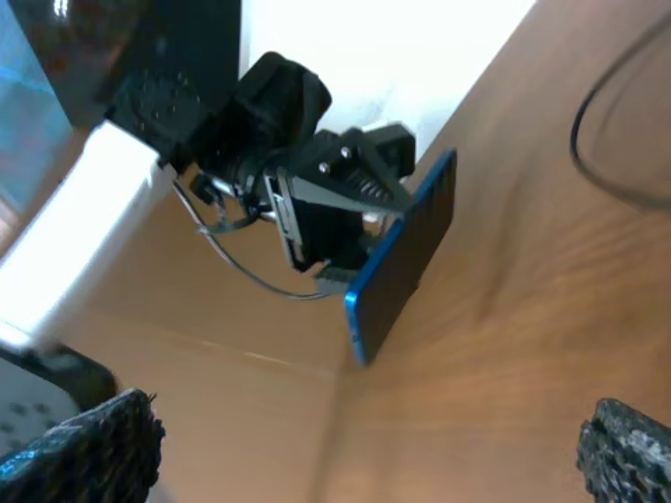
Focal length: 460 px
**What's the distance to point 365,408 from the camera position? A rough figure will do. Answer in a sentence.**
In this image, the depth of point 365,408 is roughly 0.77 m.

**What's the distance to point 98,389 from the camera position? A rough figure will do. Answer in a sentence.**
In this image, the depth of point 98,389 is roughly 0.38 m.

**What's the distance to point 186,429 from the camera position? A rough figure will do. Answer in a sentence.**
In this image, the depth of point 186,429 is roughly 0.94 m.

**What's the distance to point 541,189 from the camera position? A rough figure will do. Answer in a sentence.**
In this image, the depth of point 541,189 is roughly 0.40 m.

